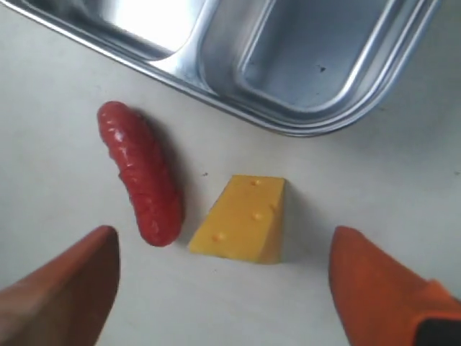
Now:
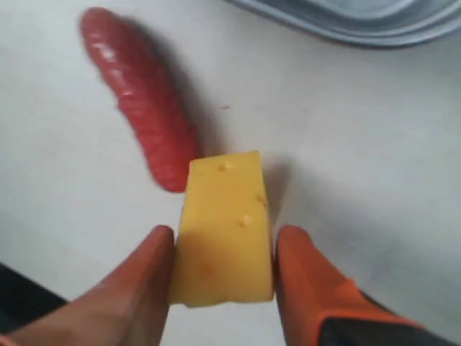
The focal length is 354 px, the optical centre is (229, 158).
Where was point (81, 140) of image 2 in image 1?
[87, 204]
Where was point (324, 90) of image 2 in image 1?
[279, 162]
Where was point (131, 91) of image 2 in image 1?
[132, 163]
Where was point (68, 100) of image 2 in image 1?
[79, 170]
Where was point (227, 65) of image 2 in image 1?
[207, 144]
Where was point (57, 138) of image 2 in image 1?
[66, 202]
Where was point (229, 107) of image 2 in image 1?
[207, 174]
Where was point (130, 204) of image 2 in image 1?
hidden
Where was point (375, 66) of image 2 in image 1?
[314, 145]
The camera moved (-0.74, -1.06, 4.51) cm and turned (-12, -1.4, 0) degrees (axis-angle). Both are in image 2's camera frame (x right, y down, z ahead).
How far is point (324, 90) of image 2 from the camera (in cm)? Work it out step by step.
In image 1: (279, 162)
Lens distortion: small
Corrected for the turn = (279, 162) rotated by (12, 1.4, 0) degrees = (289, 87)
Parallax in x = 289 - 324 = -35 px
Pixels from centre = 289 - 229 = 60 px
Depth = (focal length * move right - pixels from centre * move ahead) / parallax = (354 * (-0.74) - 60 * 4.51) / (-35) = (-261.96 - 270.6) / (-35) = -532.56 / (-35) = 15.2 cm
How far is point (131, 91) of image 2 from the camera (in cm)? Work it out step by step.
In image 1: (132, 163)
Lens distortion: small
Corrected for the turn = (132, 163) rotated by (12, 1.4, 0) degrees = (140, 88)
Parallax in x = 140 - 131 = 9 px, too small to triangulate
Depth by eye ~ 15.7 cm
